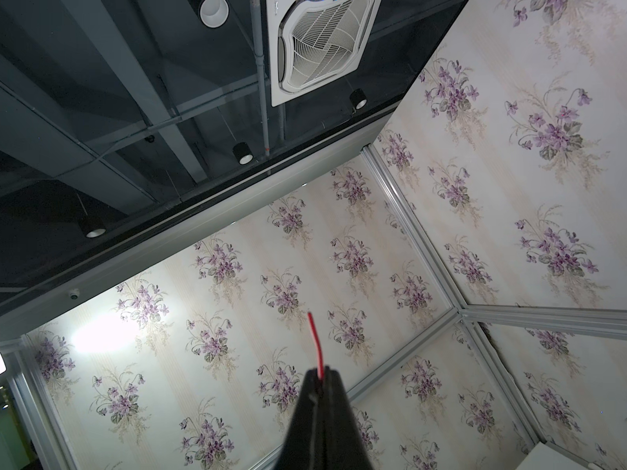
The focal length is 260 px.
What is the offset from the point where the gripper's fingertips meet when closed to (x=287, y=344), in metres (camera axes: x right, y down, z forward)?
(-0.073, 0.230, 0.635)

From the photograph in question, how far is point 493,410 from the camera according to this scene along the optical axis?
30.34 inches

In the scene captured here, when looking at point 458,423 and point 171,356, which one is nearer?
point 171,356

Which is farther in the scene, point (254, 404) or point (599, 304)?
point (254, 404)

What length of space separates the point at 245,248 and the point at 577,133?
71.6cm

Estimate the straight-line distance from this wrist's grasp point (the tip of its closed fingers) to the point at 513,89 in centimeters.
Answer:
55.3

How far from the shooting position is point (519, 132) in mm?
460

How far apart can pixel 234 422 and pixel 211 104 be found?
95.52 inches

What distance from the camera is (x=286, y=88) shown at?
220.3 cm

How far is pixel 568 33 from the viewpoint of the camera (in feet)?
1.15

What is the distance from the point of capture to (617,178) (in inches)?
14.75

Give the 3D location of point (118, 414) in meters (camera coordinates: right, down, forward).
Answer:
(-0.465, 0.401, 0.639)

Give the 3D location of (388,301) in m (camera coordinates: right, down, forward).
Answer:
(0.225, 0.185, 0.790)

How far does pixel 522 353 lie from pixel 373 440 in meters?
0.45

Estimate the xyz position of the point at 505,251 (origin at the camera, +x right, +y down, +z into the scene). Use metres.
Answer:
(0.439, 0.034, 0.596)

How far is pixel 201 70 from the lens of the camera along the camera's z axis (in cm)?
228.5

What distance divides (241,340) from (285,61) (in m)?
1.91

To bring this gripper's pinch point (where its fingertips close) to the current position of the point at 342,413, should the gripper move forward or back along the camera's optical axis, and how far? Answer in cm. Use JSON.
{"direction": "back", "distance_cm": 2.3}

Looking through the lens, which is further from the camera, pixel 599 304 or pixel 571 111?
pixel 599 304

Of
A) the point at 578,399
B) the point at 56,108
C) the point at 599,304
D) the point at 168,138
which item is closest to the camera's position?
the point at 599,304

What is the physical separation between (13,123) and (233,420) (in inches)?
84.00

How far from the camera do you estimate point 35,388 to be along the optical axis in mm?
611

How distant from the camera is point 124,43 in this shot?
151.7cm

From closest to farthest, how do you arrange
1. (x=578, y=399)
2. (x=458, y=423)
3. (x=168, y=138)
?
(x=578, y=399), (x=458, y=423), (x=168, y=138)

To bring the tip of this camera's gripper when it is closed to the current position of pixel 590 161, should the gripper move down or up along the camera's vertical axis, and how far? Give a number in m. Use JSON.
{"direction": "up", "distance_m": 0.155}

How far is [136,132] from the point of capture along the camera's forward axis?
216.2 cm

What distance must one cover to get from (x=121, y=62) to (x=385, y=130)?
174.3cm
